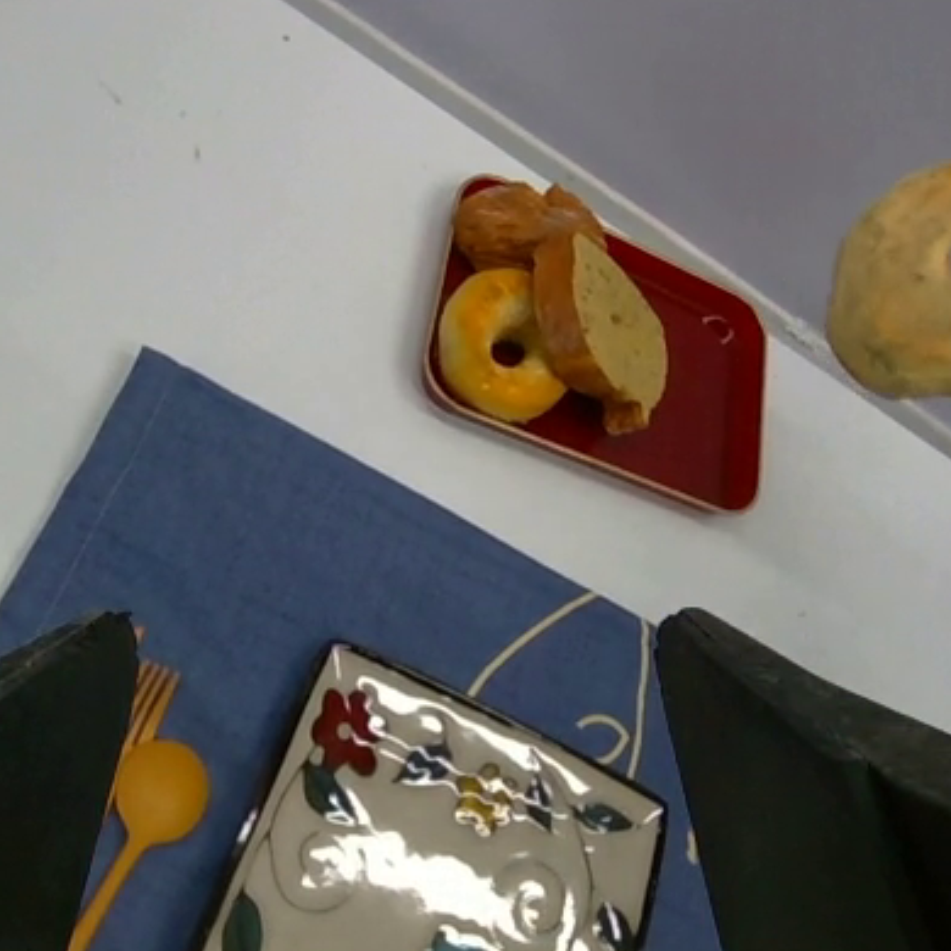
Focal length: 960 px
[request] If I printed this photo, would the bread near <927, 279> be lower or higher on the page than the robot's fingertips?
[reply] Higher
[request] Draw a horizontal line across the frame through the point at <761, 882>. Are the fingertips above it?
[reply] Yes
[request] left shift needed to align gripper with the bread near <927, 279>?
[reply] No
